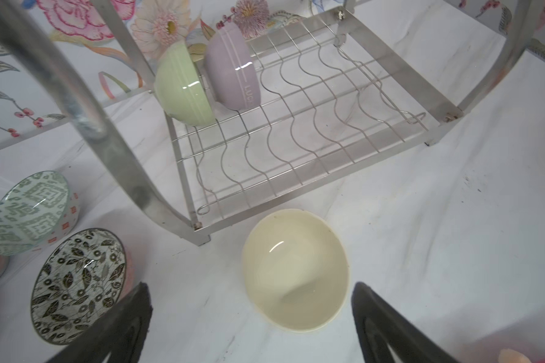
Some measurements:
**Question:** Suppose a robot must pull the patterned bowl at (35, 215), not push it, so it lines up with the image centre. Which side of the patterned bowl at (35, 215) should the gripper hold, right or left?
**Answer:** Right.

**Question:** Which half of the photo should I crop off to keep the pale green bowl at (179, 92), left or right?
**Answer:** Right.

